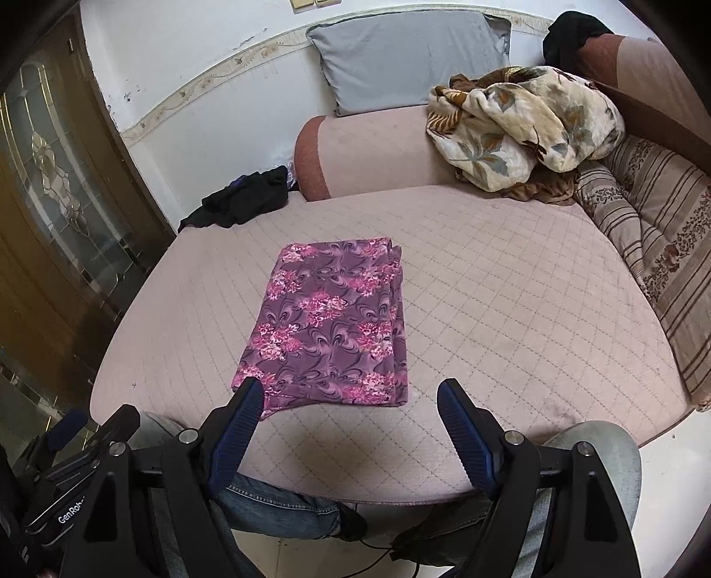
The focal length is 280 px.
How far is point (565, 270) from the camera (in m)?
0.363
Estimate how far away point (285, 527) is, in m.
0.342
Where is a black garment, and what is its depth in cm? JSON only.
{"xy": [257, 193], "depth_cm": 72.3}
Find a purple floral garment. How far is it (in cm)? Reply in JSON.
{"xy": [327, 338], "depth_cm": 35.8}
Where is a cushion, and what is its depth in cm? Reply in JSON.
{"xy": [393, 73], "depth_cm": 59.1}
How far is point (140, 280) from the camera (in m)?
0.989
